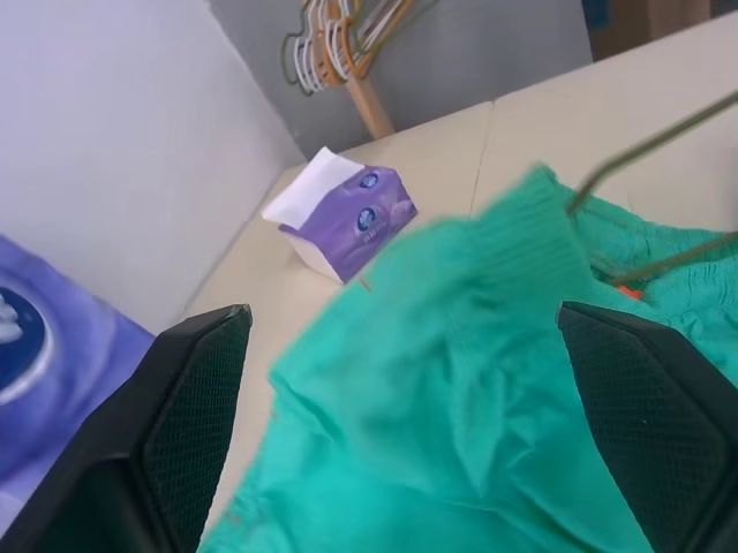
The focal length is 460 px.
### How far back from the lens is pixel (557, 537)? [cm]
16.2 centimetres.

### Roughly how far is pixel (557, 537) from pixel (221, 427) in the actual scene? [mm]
139 millimetres.

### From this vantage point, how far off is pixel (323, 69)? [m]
0.556 metres.

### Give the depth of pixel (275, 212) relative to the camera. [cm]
50.1 centimetres.

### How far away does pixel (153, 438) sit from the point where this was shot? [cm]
6.2 centimetres.

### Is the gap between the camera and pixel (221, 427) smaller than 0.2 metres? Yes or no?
Yes.

